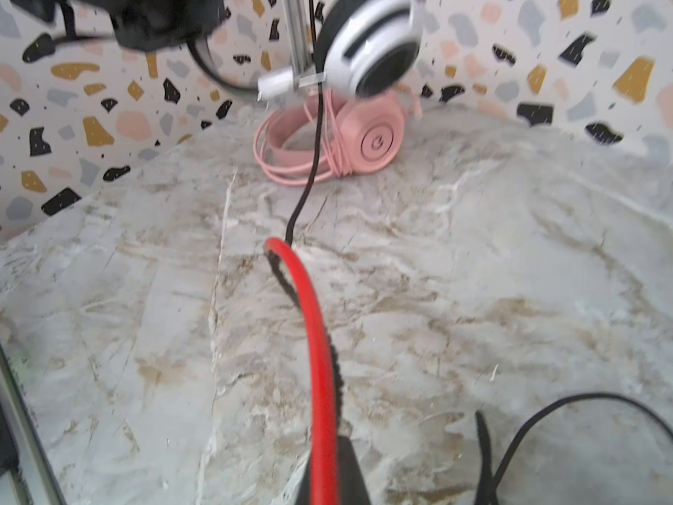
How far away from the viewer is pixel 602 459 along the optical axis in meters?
0.27

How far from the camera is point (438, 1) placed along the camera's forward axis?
590 millimetres

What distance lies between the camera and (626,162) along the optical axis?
48.5 centimetres

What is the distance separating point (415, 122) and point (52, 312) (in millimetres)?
580

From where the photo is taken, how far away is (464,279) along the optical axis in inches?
15.13

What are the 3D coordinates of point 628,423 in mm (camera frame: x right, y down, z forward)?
(229, 126, 280)

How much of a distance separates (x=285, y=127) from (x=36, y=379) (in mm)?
440

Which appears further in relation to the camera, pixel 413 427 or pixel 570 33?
pixel 570 33

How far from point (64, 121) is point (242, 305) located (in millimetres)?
459

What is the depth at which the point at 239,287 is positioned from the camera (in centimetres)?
41.0

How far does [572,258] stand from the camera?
0.39 meters

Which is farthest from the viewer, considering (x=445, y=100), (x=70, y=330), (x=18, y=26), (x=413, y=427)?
(x=445, y=100)

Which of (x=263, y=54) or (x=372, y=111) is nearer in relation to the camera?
(x=372, y=111)

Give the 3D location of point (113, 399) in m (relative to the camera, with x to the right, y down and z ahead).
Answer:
(-0.214, 0.132, 0.335)

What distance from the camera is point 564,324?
13.40 inches

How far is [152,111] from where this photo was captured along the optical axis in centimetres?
66.3

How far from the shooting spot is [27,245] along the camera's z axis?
1.637 ft

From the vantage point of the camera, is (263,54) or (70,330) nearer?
(70,330)

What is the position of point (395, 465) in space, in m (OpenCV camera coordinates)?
(0.046, 0.156, 0.276)

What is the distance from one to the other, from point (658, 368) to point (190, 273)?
1.562 feet

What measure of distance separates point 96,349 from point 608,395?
48.8 centimetres

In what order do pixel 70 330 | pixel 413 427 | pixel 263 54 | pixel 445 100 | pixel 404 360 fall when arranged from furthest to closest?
pixel 263 54
pixel 445 100
pixel 70 330
pixel 404 360
pixel 413 427

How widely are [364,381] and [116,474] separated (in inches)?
8.65
